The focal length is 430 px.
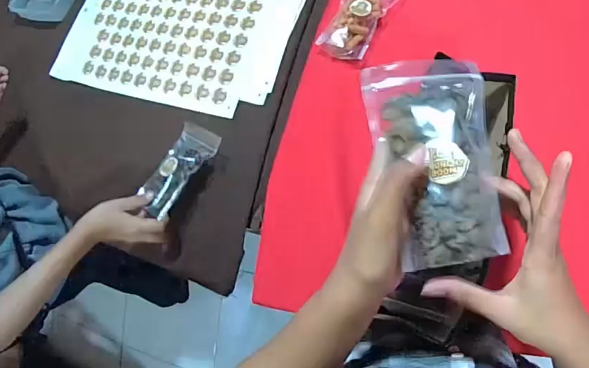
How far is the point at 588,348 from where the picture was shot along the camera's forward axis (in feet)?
0.87

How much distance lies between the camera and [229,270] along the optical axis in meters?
0.70

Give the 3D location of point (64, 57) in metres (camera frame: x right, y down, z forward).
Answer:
(-0.543, -0.257, 0.852)

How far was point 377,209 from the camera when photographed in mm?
287

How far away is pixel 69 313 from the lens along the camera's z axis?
1.66m

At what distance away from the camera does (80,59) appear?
844mm

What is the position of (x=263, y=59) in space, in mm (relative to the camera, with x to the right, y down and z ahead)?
(-64, -218, 757)

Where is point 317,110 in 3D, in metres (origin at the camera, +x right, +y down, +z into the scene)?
(0.034, -0.112, 0.658)

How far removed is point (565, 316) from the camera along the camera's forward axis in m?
0.26

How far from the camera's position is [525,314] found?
0.873 ft

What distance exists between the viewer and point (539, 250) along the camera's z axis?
0.25 meters

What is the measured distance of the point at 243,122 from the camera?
0.74 m
